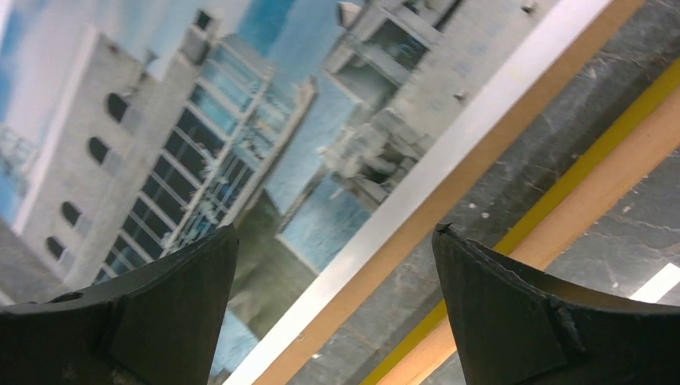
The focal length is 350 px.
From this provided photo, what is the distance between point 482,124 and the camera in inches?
6.05

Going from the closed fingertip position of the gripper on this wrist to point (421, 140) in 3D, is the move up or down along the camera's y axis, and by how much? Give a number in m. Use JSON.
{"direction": "up", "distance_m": 0.042}

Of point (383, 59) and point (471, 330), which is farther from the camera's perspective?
point (383, 59)

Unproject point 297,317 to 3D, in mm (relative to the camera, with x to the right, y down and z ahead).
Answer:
(-24, 73, 204)

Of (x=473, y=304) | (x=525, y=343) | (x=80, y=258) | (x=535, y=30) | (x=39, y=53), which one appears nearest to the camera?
(x=525, y=343)

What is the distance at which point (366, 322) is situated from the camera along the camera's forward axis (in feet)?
0.64

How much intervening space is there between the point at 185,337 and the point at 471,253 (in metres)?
0.09

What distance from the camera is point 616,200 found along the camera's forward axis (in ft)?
0.46

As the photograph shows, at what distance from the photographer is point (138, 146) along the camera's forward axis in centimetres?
21.8

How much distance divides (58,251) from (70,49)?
149mm

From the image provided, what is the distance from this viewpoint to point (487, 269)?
0.10 meters

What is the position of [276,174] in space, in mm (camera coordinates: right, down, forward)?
(-34, -11, 190)

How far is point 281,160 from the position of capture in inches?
7.39

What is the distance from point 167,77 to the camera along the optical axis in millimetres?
201

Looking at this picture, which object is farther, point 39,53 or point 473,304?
point 39,53

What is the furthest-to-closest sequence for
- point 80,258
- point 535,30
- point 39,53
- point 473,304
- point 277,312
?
point 80,258 → point 39,53 → point 277,312 → point 535,30 → point 473,304

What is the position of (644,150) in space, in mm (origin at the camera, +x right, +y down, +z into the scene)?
(118, -17, 132)

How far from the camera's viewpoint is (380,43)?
0.16m

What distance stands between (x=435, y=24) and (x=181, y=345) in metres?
0.16

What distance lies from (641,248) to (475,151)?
0.259ft

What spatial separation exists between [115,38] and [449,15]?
19.3 cm

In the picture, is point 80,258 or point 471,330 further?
point 80,258

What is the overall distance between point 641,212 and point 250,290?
199 mm

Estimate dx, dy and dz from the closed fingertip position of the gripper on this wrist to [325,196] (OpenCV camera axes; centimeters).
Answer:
(-0.5, -1.5, 3.4)

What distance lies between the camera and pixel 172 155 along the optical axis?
0.21m

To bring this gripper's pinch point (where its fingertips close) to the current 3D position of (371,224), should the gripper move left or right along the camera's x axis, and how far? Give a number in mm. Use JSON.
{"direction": "right", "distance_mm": 19}

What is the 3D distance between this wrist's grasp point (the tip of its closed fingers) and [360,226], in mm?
35
